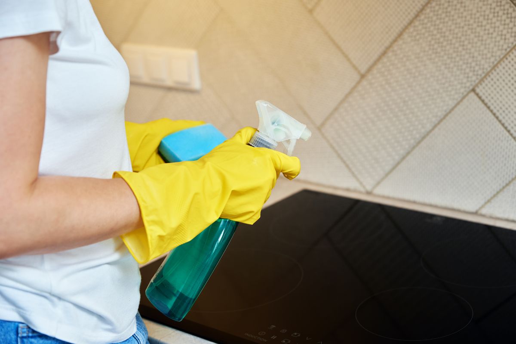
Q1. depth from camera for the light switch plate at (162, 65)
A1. It's 63.4 inches away.

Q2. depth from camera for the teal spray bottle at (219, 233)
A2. It's 37.0 inches away.

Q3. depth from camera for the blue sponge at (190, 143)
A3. It's 40.3 inches away.

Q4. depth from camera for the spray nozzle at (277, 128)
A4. It's 36.1 inches away.

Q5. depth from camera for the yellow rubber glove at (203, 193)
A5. It's 31.5 inches away.

